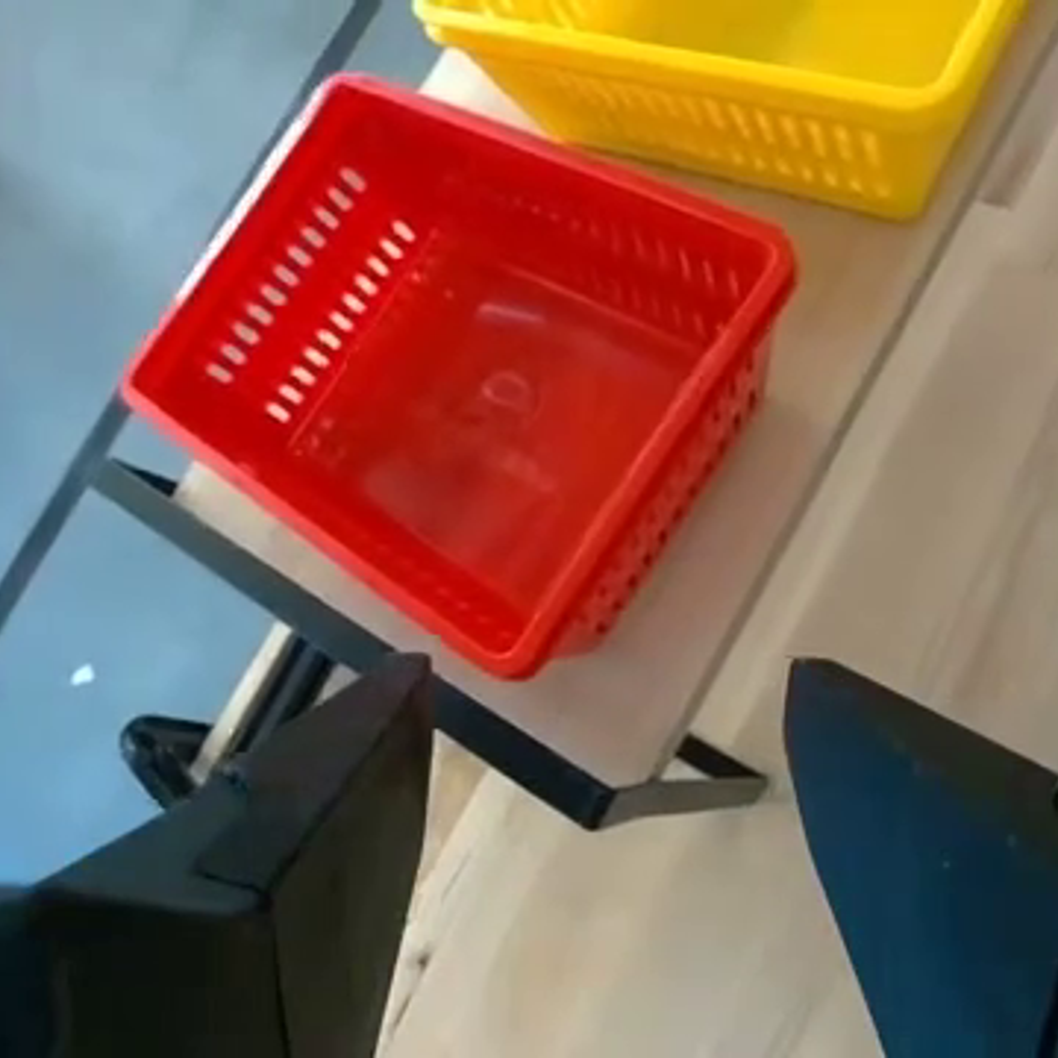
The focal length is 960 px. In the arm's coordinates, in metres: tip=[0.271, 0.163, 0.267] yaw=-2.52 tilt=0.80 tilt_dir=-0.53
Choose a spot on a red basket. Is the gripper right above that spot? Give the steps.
Red basket: pixel (480, 354)
Spot straight below the gripper: (867, 843)
Offset right in the picture ≈ -0.085 m
Offset up in the picture ≈ 0.139 m
Picture right, in the arm's axes = (cos(yaw), sin(yaw)) = (cos(-2.52), sin(-2.52)) = (-0.813, -0.582)
Picture up, in the arm's axes = (-sin(yaw), cos(yaw)) = (0.582, -0.813)
Move = offset right × picture right + offset up × picture up = -0.085 × (-0.813, -0.582) + 0.139 × (0.582, -0.813) = (0.150, -0.064) m
Goal = tip + move = (0.271, 0.163) + (0.150, -0.064) = (0.421, 0.099) m
Distance to move = √(0.150² + (-0.064)²) = 0.163 m
Lined up (within 0.02 m)? 0.163 ≥ 0.02, so no
